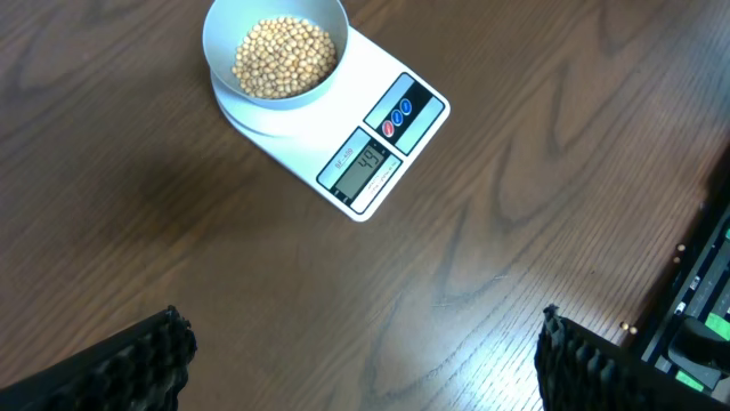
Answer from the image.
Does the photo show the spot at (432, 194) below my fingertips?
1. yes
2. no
2
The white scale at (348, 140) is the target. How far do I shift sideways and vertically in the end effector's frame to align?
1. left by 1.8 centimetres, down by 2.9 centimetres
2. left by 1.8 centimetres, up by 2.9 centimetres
1
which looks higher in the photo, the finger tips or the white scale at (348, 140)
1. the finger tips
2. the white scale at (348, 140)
2
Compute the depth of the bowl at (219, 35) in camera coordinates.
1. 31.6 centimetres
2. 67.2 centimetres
1
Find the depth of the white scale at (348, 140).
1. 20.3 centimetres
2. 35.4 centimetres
2
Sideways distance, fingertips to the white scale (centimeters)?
left by 1.8 centimetres
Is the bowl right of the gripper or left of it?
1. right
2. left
2
